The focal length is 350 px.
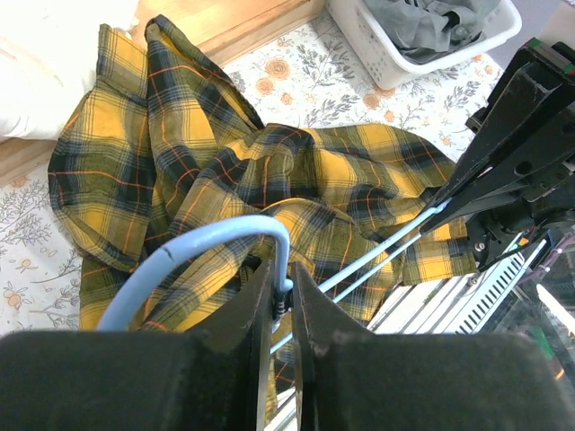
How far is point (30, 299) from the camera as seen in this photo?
1.295 feet

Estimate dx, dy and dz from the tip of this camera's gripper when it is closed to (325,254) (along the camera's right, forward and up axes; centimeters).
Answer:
(4.6, 26.4, -2.2)

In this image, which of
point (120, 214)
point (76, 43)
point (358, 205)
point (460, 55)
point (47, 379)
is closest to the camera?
point (47, 379)

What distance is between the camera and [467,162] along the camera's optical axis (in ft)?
0.75

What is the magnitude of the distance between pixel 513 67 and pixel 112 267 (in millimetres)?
403

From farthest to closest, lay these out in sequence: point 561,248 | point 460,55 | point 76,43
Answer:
point 561,248, point 460,55, point 76,43

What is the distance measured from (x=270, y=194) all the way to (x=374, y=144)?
0.24m

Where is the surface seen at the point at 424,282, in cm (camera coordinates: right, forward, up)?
(19.7, 50.9, -9.1)

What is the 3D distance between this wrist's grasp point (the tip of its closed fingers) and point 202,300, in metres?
0.12

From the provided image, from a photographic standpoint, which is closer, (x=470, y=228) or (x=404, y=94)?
(x=470, y=228)

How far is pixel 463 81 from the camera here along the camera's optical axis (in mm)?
634

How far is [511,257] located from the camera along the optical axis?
55.3cm

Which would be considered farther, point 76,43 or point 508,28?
point 508,28

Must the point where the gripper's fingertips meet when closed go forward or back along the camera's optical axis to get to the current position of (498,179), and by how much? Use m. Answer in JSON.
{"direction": "forward", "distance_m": 0.070}

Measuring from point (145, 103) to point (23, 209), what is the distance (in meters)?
0.20

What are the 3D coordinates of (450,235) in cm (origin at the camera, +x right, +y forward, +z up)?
(24.3, 52.6, -2.3)

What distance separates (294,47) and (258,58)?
0.07 metres

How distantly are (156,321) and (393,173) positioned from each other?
1.239ft

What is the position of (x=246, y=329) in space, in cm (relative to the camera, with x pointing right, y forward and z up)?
(-1.0, 7.8, -2.5)

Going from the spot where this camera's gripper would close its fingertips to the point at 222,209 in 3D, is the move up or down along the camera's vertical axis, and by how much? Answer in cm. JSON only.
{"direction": "up", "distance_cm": 2.9}

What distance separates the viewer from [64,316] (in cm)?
39.8

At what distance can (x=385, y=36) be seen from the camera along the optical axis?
0.47m

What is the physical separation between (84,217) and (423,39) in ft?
1.61

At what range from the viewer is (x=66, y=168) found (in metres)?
0.36

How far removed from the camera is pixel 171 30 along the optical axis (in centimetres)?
41.1

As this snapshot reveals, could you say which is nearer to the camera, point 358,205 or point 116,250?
point 116,250

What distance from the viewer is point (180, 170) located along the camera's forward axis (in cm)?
39.2
